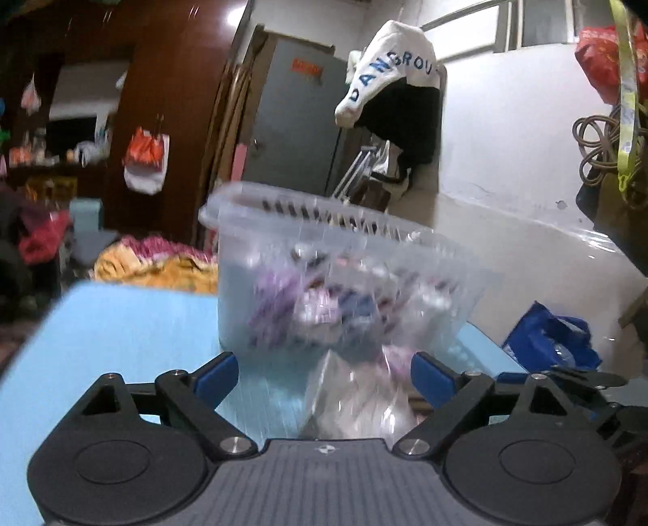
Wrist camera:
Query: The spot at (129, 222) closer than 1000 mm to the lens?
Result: No.
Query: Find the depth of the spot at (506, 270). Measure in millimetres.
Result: 828 mm.
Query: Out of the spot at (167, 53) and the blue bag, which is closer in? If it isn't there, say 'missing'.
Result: The blue bag.
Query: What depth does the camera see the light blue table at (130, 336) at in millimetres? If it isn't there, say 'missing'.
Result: 228 mm.
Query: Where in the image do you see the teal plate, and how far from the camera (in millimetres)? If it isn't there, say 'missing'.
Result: missing
